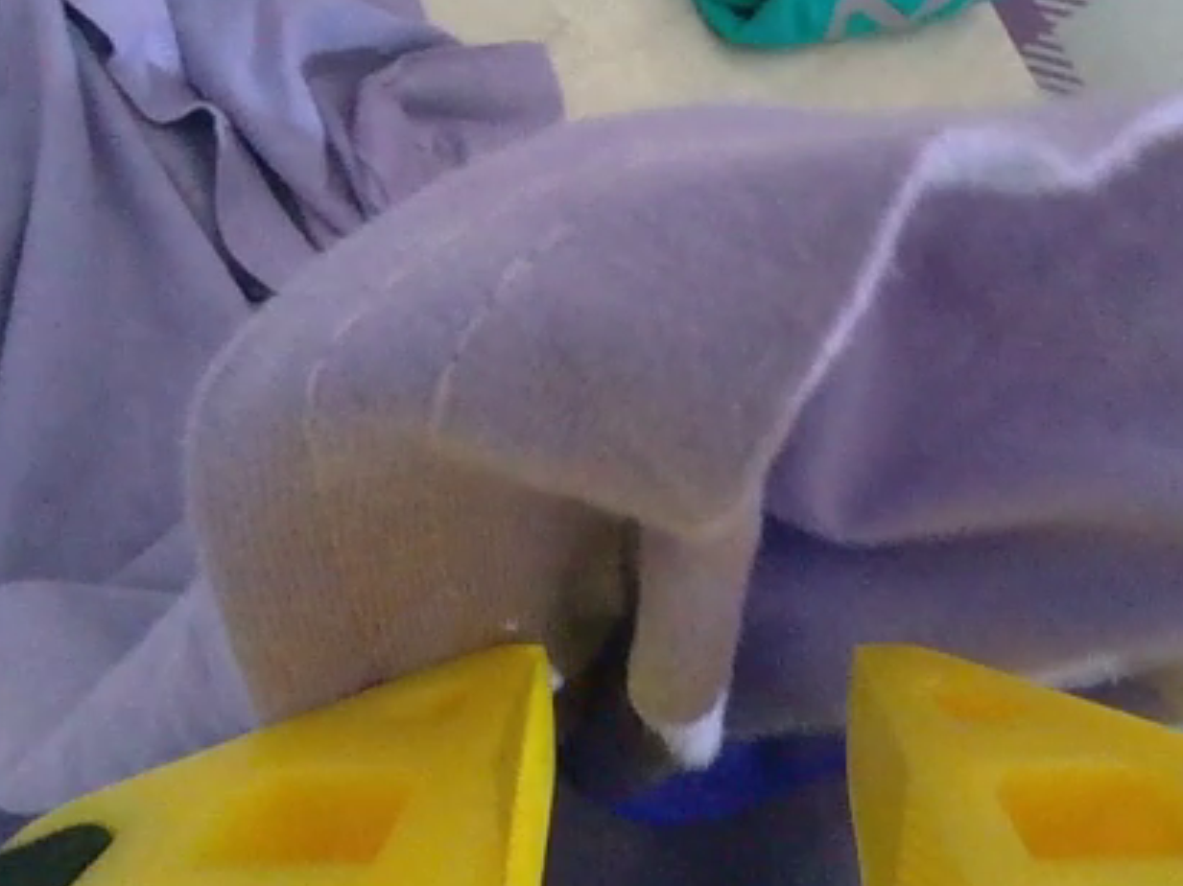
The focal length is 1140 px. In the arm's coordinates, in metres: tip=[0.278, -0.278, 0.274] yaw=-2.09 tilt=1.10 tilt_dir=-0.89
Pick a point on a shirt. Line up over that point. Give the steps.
Shirt: pixel (47, 159)
Where the gripper would land: (701, 704)
Offset right in the image ≈ -0.057 m
Offset up in the image ≈ 0.152 m
Image right, in the arm's axes = (cos(yaw), sin(yaw)) = (cos(-2.09), sin(-2.09)) = (-0.496, -0.868)
Image up, in the arm's axes = (-sin(yaw), cos(yaw)) = (0.868, -0.496)
Move = offset right × image right + offset up × image up = -0.057 × (-0.496, -0.868) + 0.152 × (0.868, -0.496) = (0.160, -0.026) m
Target = tip + move = (0.278, -0.278) + (0.160, -0.026) = (0.438, -0.304) m
Distance to move = √(0.160² + (-0.026)²) = 0.162 m
Lined up before moving (within 0.02 m)? 0.162 ≥ 0.02, so no
